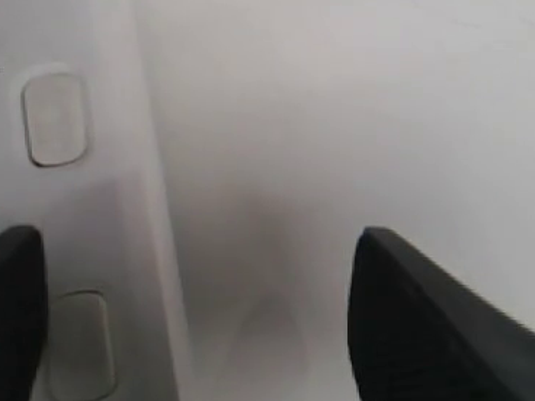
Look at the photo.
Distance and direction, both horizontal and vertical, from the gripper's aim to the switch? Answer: left by 20 mm, down by 6 mm
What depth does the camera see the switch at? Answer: 122 mm
